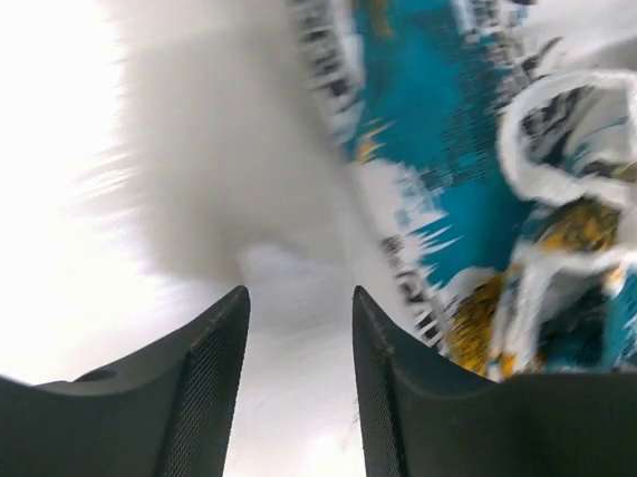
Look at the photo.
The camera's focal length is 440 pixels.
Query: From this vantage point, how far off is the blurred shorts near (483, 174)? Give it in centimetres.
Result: I'd estimate 15.2 cm.
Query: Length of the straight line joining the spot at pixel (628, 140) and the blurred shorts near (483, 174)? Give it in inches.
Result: approx 1.7 in
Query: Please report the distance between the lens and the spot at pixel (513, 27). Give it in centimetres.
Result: 13.4 cm from the camera.
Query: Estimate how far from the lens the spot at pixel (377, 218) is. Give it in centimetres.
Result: It's 15.6 cm away.
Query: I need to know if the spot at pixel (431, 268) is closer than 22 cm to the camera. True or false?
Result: true
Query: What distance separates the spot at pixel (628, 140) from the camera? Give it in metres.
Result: I'd say 0.116 m.
